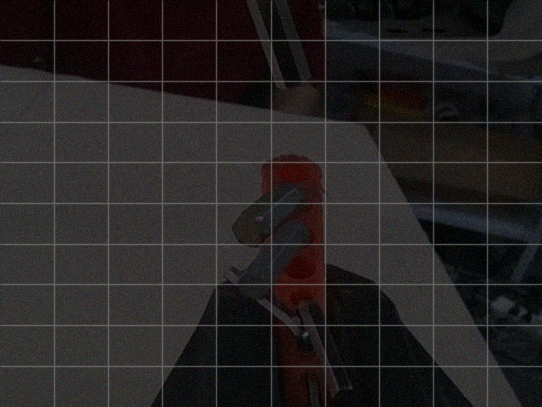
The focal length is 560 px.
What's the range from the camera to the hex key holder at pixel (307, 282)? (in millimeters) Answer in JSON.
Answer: {"result_mm": 82}
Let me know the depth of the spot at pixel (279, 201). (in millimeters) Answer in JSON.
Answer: {"result_mm": 88}
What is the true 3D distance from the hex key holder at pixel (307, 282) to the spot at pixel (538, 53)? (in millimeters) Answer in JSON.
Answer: {"result_mm": 136}
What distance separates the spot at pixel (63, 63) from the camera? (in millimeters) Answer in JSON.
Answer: {"result_mm": 790}
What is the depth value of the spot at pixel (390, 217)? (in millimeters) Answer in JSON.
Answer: {"result_mm": 527}
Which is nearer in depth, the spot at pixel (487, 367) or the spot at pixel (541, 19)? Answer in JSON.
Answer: {"result": "spot at pixel (541, 19)"}
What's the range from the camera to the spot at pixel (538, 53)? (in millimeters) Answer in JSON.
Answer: {"result_mm": 178}
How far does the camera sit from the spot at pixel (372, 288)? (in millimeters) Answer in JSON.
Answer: {"result_mm": 85}
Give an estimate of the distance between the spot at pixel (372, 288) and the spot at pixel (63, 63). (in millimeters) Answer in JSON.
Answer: {"result_mm": 798}
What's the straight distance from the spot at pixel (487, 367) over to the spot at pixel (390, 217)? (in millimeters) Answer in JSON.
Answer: {"result_mm": 189}
